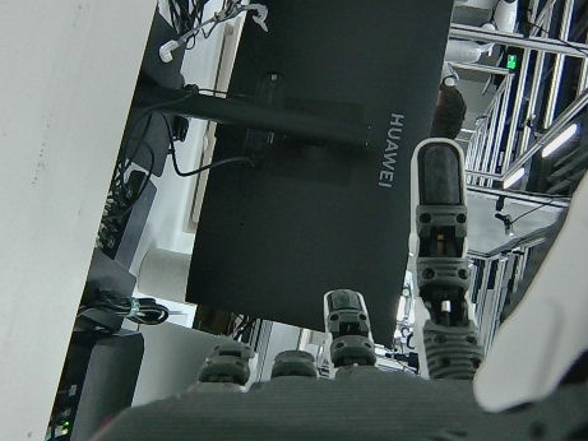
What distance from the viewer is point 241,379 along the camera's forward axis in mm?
171

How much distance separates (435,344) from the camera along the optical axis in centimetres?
18.1

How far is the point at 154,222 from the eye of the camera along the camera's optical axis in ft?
2.899

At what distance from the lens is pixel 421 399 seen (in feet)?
0.278

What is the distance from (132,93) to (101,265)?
0.226 metres

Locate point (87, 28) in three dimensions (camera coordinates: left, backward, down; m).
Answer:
(0.189, -0.548, -0.176)

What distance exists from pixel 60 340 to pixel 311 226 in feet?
1.172

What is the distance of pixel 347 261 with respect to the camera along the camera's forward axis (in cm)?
80.7

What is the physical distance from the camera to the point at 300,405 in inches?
3.35

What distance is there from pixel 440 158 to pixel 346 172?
60.7cm

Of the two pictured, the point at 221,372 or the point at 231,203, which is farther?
the point at 231,203

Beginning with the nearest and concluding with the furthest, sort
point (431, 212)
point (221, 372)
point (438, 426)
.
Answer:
point (438, 426), point (221, 372), point (431, 212)

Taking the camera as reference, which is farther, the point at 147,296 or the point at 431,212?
the point at 147,296

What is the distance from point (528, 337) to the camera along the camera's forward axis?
84 mm

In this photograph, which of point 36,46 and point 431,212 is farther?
point 36,46

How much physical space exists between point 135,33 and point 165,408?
0.612 m

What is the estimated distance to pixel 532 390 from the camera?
8.1cm

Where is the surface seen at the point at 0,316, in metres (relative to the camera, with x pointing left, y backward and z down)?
(0.251, -0.510, 0.082)

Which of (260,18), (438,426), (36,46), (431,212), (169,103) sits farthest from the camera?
(260,18)

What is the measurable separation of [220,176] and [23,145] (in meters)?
0.383

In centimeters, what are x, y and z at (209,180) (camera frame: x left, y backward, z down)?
(12.2, -86.4, -5.8)

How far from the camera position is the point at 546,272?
85mm

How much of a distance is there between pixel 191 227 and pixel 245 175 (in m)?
0.212
